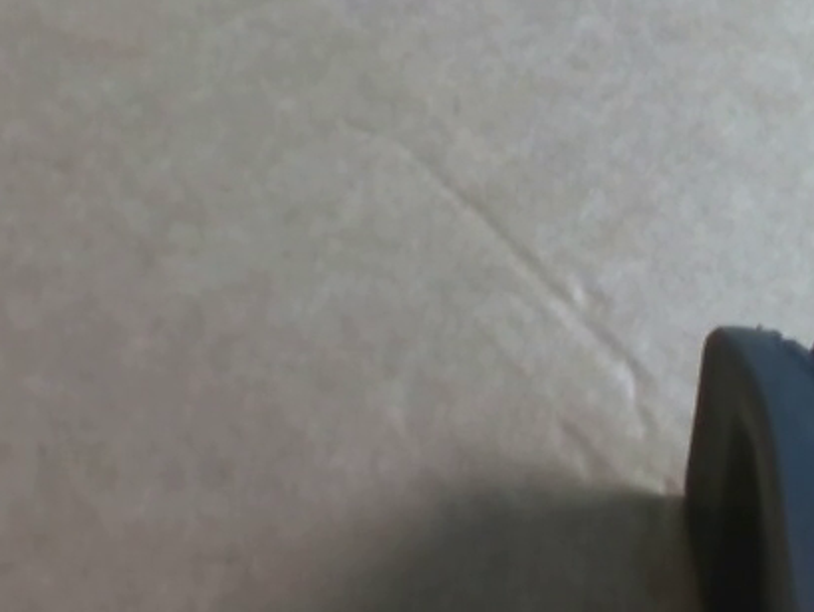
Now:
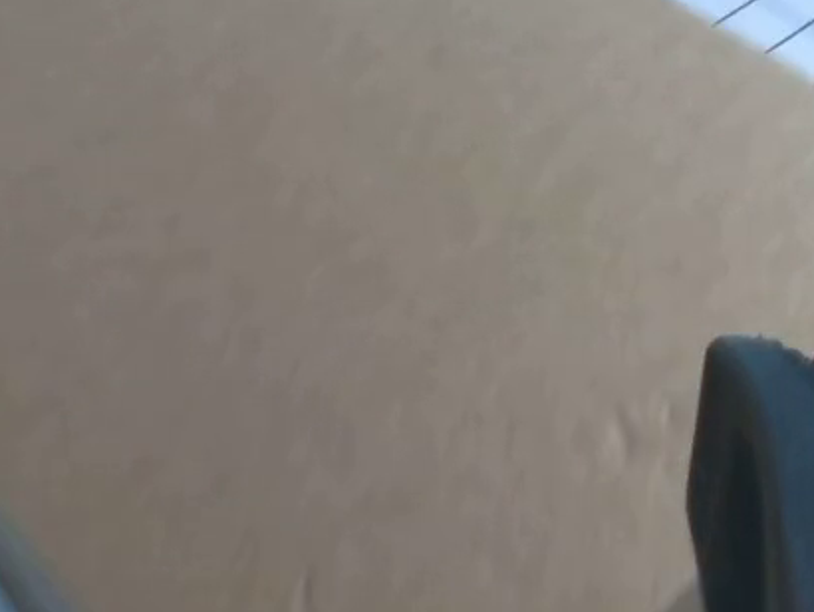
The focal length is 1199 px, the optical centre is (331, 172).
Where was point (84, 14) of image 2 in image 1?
out of view
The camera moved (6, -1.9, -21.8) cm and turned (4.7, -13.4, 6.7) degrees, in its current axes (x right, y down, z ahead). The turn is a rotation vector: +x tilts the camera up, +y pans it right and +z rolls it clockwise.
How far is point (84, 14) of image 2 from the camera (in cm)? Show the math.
In image 1: out of view, so can't triangulate
Estimated depth ≈ 43.9 cm
